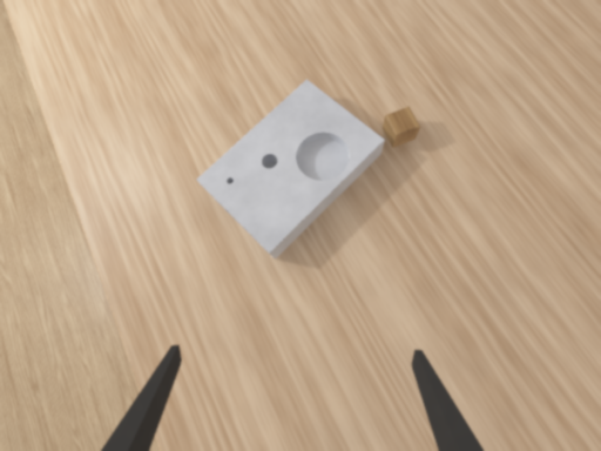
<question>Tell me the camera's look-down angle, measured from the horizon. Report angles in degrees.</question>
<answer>approximately 73°</answer>
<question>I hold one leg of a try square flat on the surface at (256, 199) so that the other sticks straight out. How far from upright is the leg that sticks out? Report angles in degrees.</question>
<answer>approximately 0°</answer>
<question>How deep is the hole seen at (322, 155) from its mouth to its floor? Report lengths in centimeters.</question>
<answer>approximately 1.2 centimetres</answer>
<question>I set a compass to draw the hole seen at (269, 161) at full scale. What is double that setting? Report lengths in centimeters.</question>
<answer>approximately 1.7 centimetres</answer>
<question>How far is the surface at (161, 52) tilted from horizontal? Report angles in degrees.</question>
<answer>approximately 0°</answer>
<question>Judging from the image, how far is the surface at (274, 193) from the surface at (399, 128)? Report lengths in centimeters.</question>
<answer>approximately 14.6 centimetres</answer>
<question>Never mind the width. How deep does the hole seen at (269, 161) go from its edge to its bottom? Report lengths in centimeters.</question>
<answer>approximately 1.9 centimetres</answer>
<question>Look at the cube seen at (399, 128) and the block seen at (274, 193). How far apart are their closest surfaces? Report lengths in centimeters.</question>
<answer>approximately 1.4 centimetres</answer>
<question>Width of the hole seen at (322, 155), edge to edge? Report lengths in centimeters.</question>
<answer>approximately 5.5 centimetres</answer>
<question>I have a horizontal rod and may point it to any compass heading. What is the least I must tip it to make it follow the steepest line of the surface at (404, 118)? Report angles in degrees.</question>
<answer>approximately 0°</answer>
